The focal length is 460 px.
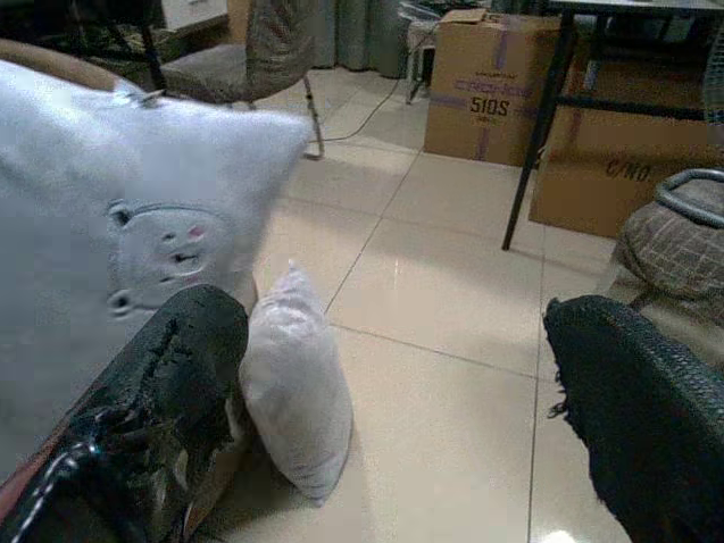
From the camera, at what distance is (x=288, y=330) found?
0.680m

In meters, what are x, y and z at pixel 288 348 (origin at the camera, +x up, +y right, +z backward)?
(-0.109, -0.105, -0.660)

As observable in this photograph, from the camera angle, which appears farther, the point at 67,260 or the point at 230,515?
the point at 230,515

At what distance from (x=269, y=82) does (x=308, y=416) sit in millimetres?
1181

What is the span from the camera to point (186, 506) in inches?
2.92

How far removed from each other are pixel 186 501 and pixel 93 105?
295 mm

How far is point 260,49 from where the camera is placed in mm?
1407

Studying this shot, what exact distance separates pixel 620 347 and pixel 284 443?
27.30 inches

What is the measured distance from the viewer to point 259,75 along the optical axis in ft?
4.779

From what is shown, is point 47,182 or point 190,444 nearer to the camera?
point 190,444

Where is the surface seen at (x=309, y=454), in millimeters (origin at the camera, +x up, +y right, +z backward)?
(-294, -84, -744)

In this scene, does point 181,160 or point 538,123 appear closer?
point 181,160

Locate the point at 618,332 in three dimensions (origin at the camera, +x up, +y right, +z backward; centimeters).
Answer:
(-1.0, 4.2, -7.7)

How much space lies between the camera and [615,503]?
0.080m

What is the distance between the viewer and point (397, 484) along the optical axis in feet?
2.836

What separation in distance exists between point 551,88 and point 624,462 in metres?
1.265

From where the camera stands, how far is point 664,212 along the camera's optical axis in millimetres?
843

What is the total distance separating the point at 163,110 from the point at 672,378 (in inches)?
12.66

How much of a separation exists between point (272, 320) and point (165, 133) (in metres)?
0.417

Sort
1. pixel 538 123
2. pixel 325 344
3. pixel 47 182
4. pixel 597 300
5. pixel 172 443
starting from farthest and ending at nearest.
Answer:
pixel 538 123, pixel 325 344, pixel 47 182, pixel 597 300, pixel 172 443

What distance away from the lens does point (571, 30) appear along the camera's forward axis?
3.509 ft

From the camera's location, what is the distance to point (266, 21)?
135.9 cm

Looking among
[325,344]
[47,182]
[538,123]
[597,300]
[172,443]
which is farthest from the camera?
[538,123]
